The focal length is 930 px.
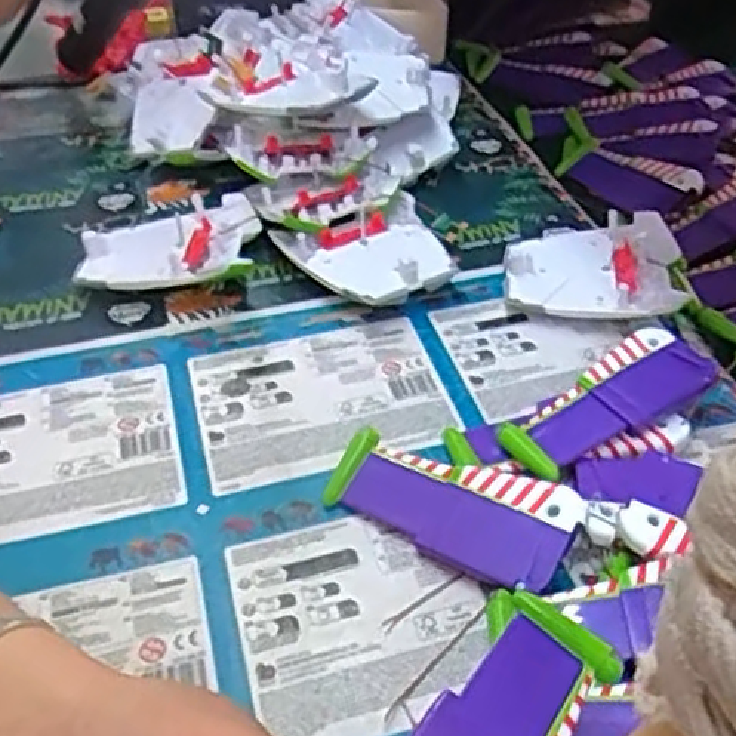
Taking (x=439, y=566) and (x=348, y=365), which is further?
(x=348, y=365)

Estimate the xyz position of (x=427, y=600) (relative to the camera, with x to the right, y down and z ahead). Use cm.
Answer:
(2.7, 10.2, 41.6)

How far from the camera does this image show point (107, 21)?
71.9cm

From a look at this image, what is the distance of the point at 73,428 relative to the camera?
50.5cm

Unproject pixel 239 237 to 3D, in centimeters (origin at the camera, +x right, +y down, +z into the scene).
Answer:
(-8.5, -8.7, 61.5)

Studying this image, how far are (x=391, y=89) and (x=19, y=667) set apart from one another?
0.490 m

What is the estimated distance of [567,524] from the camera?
1.359ft

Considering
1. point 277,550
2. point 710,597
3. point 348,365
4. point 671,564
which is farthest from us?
point 348,365

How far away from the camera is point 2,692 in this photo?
0.965 feet

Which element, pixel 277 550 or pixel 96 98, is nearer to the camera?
pixel 277 550

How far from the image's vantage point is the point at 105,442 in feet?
1.632

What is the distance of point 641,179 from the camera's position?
0.650 m

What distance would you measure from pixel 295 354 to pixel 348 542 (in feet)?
0.462

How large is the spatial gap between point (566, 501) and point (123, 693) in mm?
212

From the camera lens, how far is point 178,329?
0.563 metres

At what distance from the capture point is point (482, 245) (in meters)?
0.623

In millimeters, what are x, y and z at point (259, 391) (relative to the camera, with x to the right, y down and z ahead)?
(-60, 13, 523)

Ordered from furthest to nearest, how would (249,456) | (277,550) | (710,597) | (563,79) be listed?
(563,79) → (249,456) → (277,550) → (710,597)

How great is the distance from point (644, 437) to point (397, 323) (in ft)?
0.542

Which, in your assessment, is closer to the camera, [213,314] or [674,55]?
[213,314]

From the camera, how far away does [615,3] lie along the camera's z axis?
37.93 inches

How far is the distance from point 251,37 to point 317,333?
30.6 centimetres

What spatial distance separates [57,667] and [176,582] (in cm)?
12.8
